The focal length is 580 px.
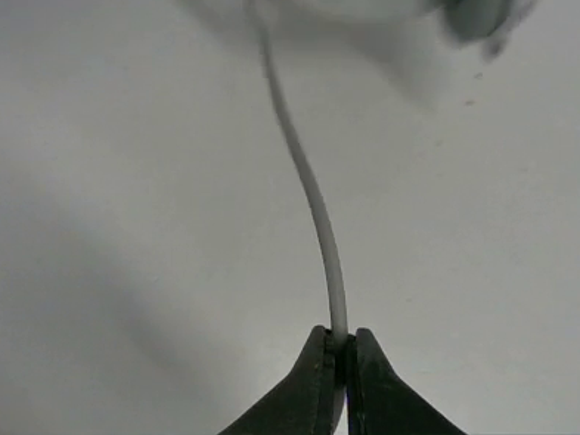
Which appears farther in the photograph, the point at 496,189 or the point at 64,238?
the point at 496,189

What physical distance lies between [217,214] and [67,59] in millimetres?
160

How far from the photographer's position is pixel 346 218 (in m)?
0.436

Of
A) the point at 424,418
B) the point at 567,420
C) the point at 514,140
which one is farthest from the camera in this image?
the point at 514,140

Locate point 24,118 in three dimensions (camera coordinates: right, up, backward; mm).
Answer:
(-188, 70, -435)

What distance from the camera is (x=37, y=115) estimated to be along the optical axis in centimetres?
43.6

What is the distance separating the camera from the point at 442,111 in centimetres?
46.5

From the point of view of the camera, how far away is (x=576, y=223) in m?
0.451

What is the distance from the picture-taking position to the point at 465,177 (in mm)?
452

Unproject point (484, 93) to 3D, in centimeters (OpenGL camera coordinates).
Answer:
(16.2, 10.3, -47.2)

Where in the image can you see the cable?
(312, 190)

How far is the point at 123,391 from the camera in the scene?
394 mm

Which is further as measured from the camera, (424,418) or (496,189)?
(496,189)

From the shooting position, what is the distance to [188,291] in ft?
1.358

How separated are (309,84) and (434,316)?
0.203 m

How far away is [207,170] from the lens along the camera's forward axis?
0.436 meters

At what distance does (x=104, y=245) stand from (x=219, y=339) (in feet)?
0.340

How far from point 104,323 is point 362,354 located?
323 mm
